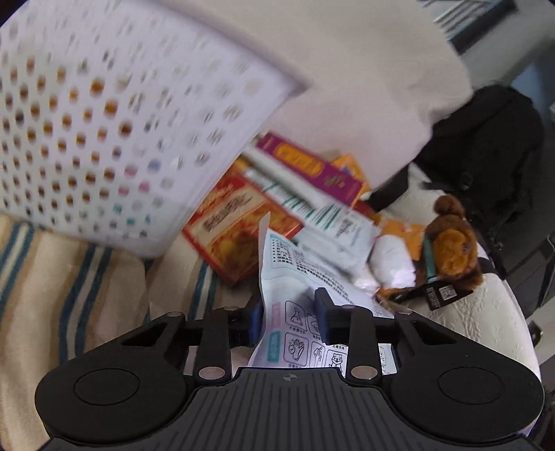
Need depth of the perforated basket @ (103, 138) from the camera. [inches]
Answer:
About 3.9 in
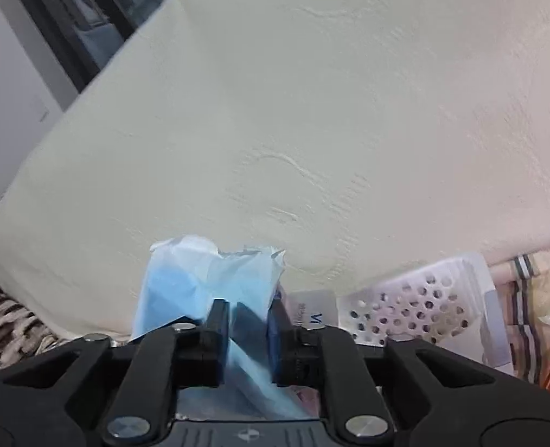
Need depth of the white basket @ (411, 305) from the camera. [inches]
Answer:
About 11.8 in
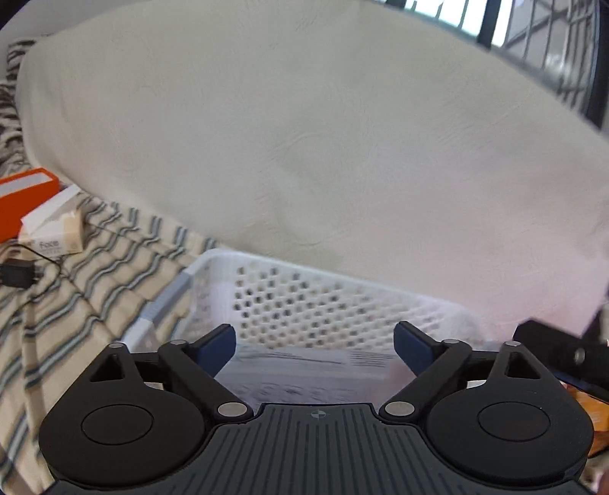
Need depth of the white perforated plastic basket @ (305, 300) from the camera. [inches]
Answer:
About 11.4 in
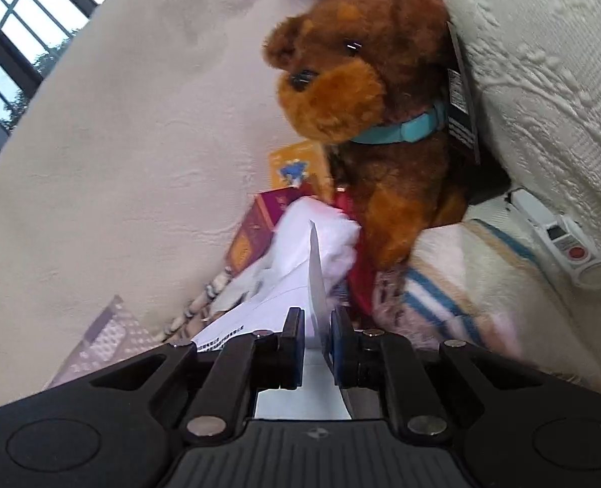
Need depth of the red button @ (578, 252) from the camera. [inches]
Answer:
About 7.0 in
